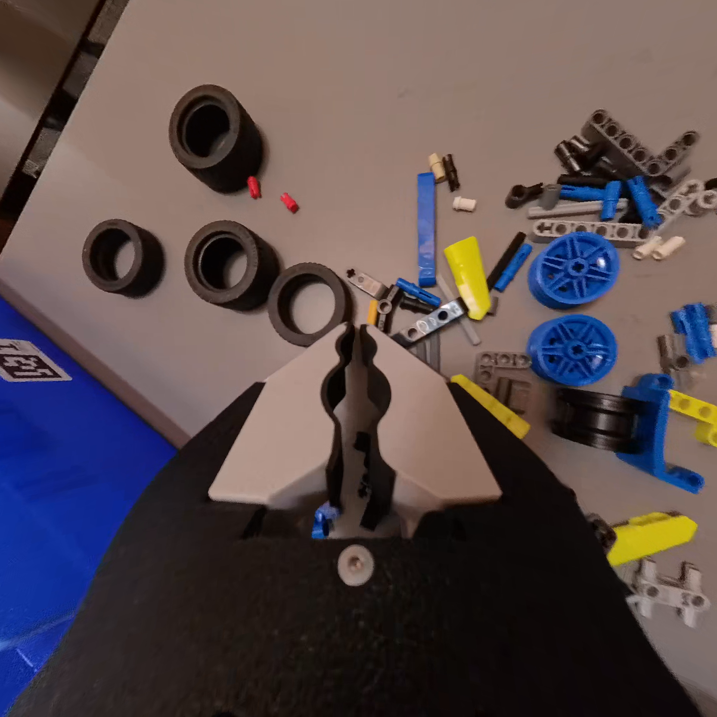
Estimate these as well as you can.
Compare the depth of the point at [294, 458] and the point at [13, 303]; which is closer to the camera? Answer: point at [294, 458]
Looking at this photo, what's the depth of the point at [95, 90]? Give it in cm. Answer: 19.0
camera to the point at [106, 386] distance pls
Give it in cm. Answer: 19.1
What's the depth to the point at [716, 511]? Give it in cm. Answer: 13.1
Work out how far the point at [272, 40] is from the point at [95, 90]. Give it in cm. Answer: 12.1
